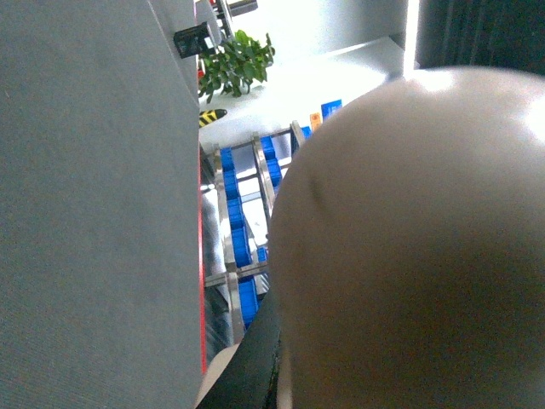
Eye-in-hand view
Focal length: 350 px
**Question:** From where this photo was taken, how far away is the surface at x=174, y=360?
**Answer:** 52.9 centimetres

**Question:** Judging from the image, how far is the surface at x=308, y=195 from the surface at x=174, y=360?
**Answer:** 54.7 centimetres

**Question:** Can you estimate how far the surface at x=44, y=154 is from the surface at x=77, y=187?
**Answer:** 5.6 centimetres

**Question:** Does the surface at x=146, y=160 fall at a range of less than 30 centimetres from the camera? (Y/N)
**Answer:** N

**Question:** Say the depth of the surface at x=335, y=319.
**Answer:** 6.0 centimetres

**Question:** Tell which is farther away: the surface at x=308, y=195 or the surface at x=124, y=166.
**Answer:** the surface at x=124, y=166

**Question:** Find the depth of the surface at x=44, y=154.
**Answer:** 36.9 centimetres

